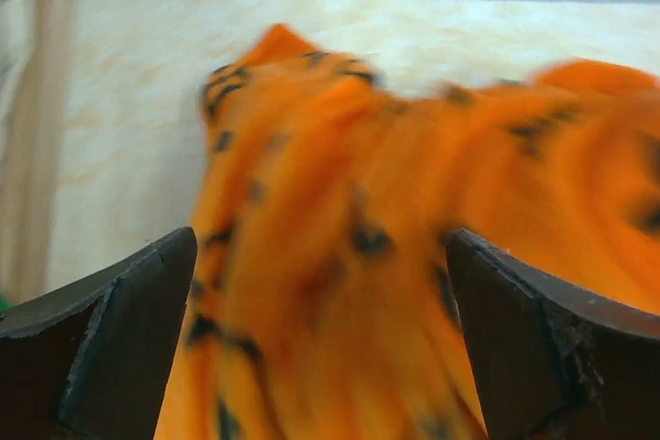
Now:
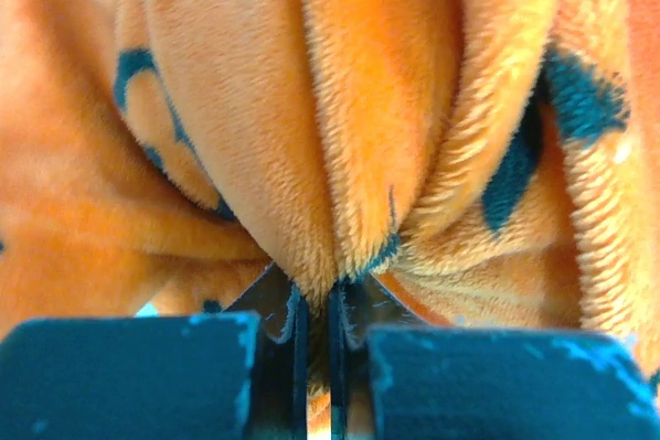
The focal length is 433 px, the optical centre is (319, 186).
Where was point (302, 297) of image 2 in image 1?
on the gripper
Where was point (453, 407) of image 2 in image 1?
on the gripper
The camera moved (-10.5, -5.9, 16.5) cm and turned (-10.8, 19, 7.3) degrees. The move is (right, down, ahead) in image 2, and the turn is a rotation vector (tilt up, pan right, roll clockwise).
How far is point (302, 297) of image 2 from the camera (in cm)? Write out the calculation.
Same point in image 1: it moves with the camera, so can't triangulate
Estimated depth ≈ 9.1 cm
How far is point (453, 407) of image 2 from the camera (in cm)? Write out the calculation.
Same point in image 1: it moves with the camera, so can't triangulate
Estimated depth ≈ 3.0 cm
